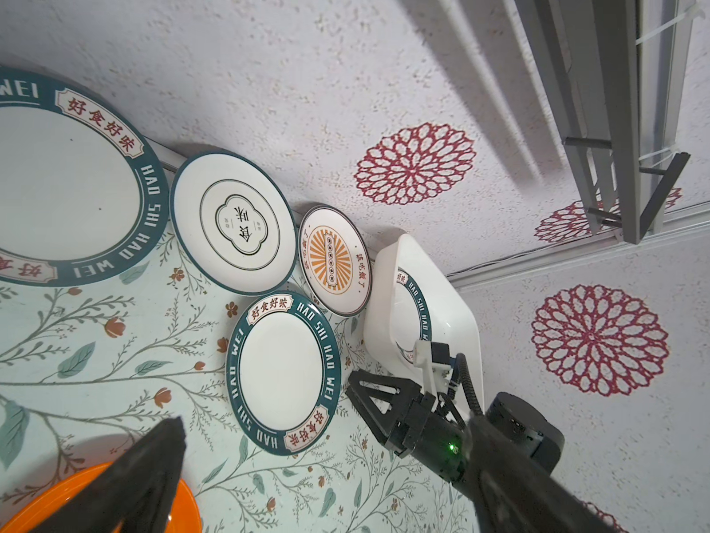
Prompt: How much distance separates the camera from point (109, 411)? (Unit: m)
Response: 0.229

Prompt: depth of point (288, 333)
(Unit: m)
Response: 0.399

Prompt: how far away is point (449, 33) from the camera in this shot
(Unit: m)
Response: 0.281

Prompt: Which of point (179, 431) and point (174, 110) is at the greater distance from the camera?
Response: point (174, 110)

